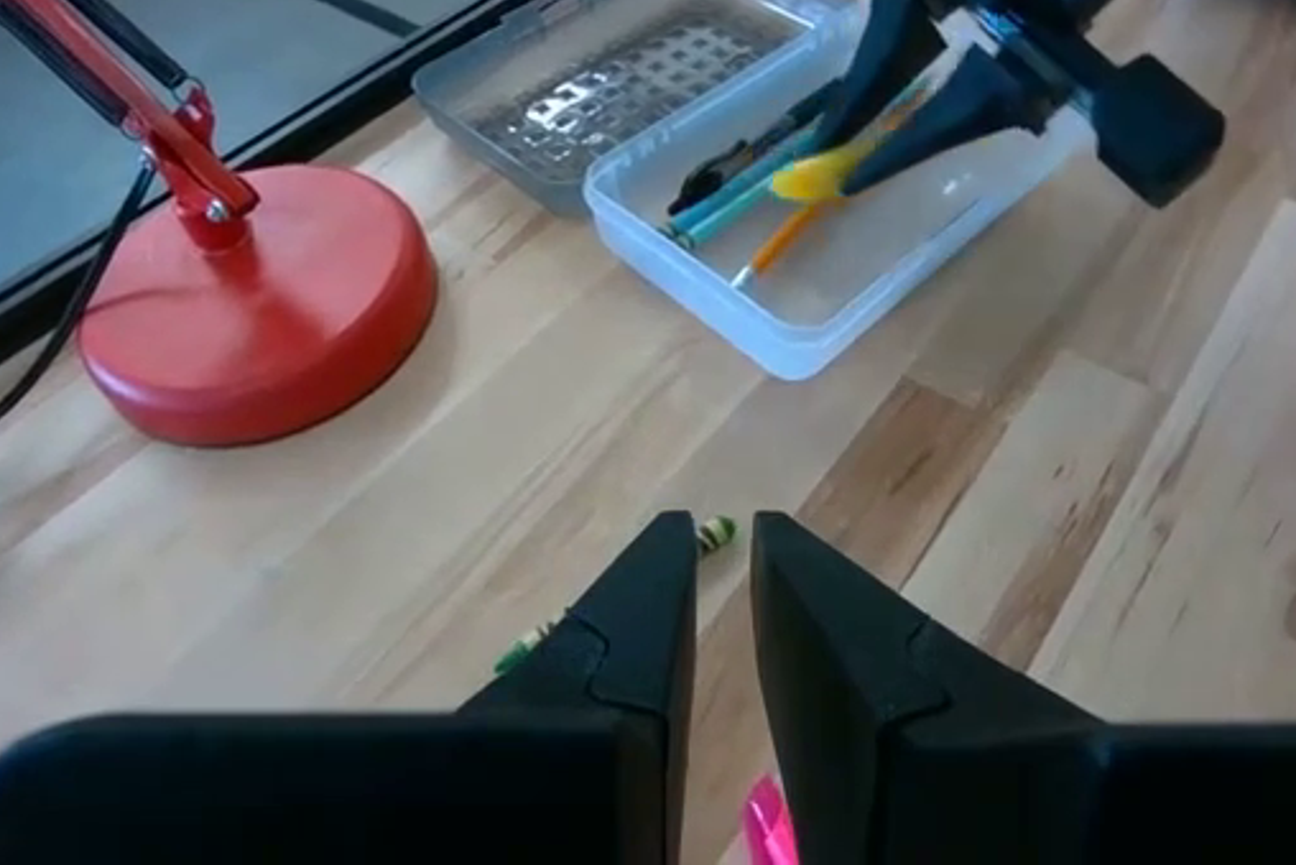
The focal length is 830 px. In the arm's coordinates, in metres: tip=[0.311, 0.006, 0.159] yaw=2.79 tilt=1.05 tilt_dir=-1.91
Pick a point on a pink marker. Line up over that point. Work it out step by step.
Pink marker: at (766, 822)
Spot straight below the gripper: (705, 843)
Error right in the image ≈ 0.017 m
Error up in the image ≈ 0.003 m
Image right, in the arm's axes = (cos(yaw), sin(yaw)) = (cos(2.79), sin(2.79)) = (-0.939, 0.344)
Image up, in the arm's axes = (-sin(yaw), cos(yaw)) = (-0.344, -0.939)
Move = error right · image right + error up · image up = 0.017 · (-0.939, 0.344) + 0.003 · (-0.344, -0.939) = (-0.017, 0.003) m
Target = tip + move = (0.311, 0.006) + (-0.017, 0.003) = (0.294, 0.009) m
Distance to move = √((-0.017)² + 0.003²) = 0.017 m
Lined up to begin with (within 0.02 m)? 0.017 < 0.02, so yes
